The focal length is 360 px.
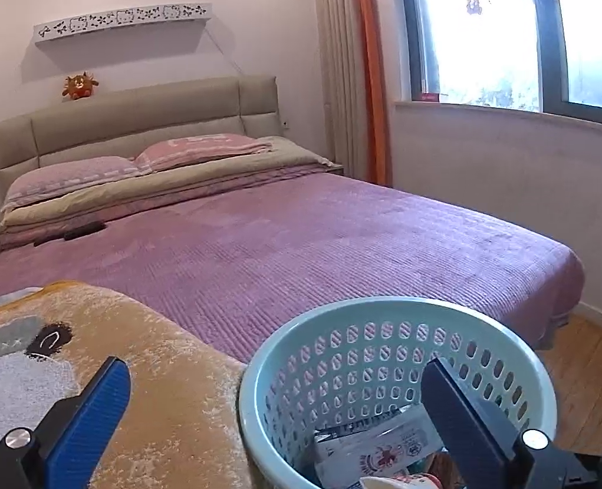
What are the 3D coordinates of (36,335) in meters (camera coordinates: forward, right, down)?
(0.294, -0.272, 0.091)

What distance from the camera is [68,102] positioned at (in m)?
1.730

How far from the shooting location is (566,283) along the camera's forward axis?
88.1 cm

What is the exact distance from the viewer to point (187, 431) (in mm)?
205

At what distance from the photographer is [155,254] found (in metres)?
1.009

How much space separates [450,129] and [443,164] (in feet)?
0.719

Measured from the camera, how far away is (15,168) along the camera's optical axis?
5.200 feet

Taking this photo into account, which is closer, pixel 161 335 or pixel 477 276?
pixel 161 335

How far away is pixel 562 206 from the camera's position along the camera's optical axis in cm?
141.6

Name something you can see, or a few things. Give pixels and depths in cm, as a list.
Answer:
- basket (398, 353): 39.7 cm

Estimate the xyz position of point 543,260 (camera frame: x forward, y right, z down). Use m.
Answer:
(0.848, 0.677, 0.033)

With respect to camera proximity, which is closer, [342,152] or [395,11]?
[395,11]

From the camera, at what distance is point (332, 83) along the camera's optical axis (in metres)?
2.545

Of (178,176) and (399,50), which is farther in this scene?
(399,50)

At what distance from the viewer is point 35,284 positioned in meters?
0.868

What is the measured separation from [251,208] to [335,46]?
1.694 meters

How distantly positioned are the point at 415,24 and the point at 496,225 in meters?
1.629

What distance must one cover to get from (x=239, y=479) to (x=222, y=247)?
878mm
